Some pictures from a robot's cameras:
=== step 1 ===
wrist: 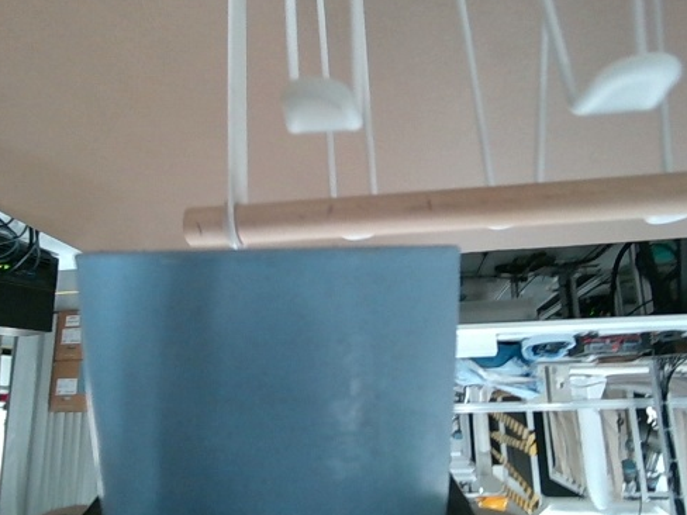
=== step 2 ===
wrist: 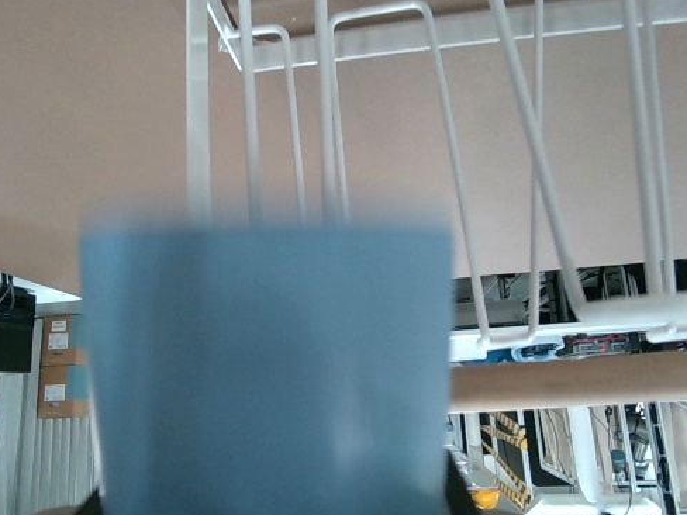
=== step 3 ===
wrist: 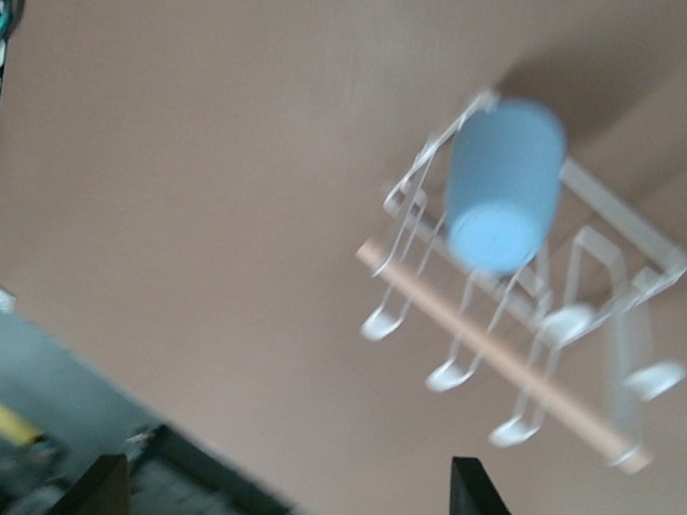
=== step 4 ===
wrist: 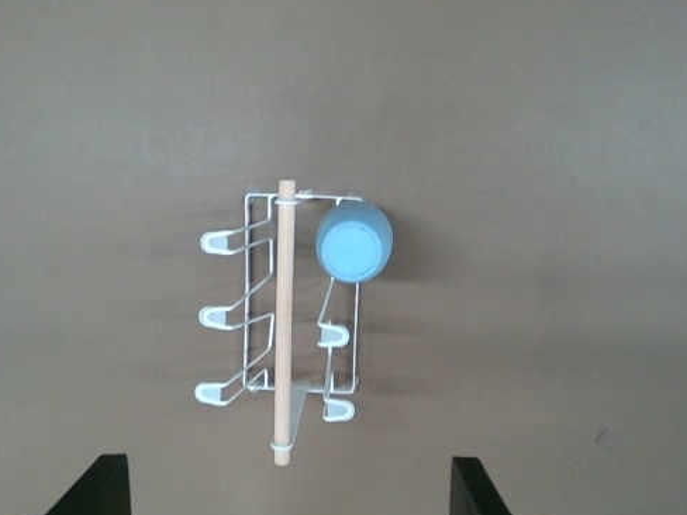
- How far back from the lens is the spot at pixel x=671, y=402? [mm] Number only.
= 638
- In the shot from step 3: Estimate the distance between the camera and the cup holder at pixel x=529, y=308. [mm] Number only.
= 544
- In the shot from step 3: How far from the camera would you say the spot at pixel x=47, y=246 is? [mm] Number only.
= 741
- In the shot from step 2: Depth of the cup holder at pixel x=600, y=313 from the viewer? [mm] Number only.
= 124
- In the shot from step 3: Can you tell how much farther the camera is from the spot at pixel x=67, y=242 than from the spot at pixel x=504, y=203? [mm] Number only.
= 410
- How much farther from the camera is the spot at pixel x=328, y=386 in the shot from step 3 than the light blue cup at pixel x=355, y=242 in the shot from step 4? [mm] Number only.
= 252
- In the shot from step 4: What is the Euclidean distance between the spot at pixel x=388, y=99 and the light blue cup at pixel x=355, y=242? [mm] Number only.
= 217
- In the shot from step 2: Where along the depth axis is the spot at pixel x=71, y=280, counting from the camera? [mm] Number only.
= 708
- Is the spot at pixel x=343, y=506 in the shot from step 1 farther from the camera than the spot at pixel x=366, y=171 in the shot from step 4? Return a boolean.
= False
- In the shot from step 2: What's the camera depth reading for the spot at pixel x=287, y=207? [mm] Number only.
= 489
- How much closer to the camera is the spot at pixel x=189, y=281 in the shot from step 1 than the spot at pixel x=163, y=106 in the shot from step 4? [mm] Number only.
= 530
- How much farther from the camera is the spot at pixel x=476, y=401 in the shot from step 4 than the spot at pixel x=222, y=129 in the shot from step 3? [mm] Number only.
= 105
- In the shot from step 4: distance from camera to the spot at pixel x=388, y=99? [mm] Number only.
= 605
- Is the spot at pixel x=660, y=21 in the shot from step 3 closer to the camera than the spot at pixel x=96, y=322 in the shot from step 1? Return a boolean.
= False
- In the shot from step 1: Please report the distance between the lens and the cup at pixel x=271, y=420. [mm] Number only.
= 83
